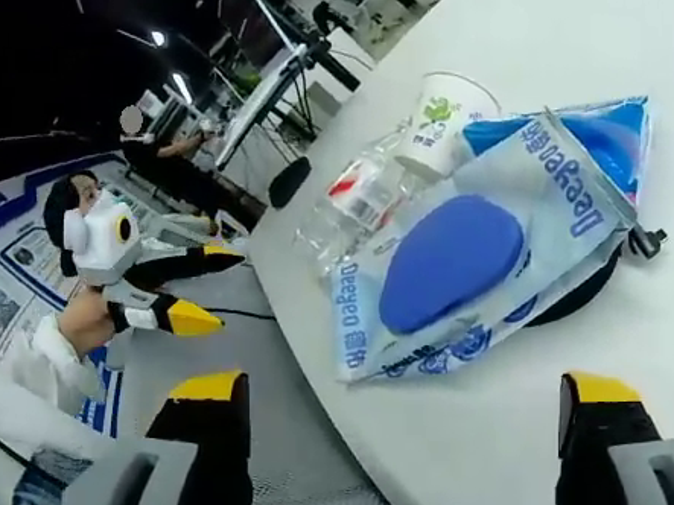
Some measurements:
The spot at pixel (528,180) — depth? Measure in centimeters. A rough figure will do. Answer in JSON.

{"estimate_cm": 14}

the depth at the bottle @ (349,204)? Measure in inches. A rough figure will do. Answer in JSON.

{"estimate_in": 11}

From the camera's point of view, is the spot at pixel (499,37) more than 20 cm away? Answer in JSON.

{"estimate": true}

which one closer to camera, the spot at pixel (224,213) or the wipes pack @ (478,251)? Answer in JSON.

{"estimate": "wipes pack @ (478,251)"}

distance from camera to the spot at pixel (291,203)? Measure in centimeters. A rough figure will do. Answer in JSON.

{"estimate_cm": 53}

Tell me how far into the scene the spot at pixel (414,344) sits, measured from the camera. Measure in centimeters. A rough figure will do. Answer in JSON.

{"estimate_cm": 18}

